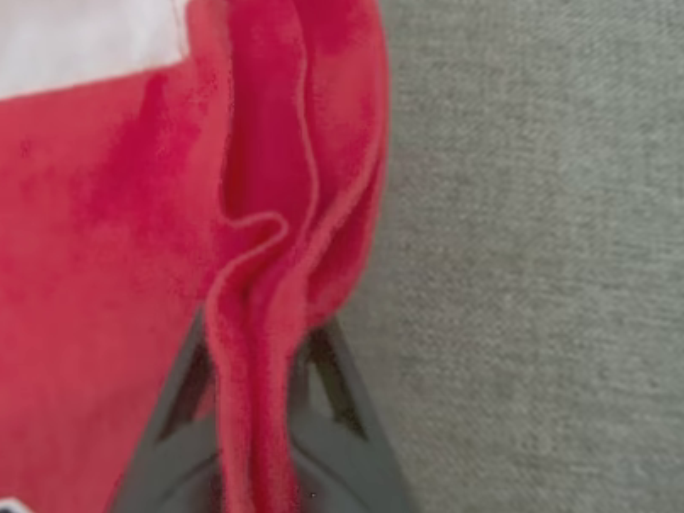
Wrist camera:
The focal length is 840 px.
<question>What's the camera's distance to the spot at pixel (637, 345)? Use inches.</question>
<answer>4.4</answer>
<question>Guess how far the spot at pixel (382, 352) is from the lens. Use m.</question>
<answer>0.111</answer>
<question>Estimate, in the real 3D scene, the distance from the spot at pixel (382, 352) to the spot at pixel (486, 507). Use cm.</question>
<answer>2.4</answer>
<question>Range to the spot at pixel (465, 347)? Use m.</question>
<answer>0.112</answer>
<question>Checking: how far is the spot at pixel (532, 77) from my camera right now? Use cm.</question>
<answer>12.6</answer>
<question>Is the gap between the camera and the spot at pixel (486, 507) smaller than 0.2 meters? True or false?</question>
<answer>true</answer>
